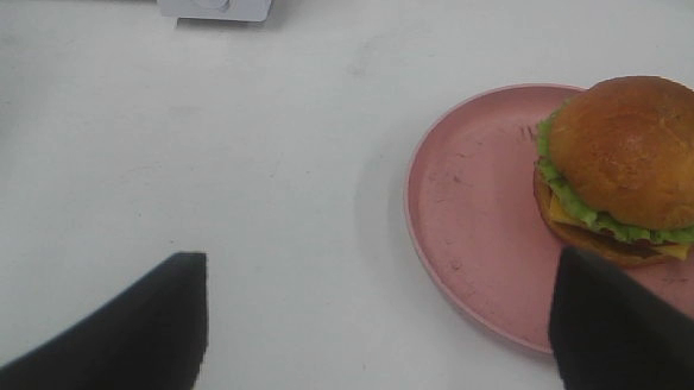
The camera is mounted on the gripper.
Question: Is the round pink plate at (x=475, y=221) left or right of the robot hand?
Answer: Easy: right.

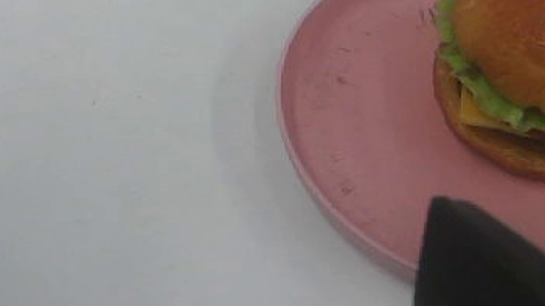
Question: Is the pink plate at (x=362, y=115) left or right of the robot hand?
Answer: Easy: right.

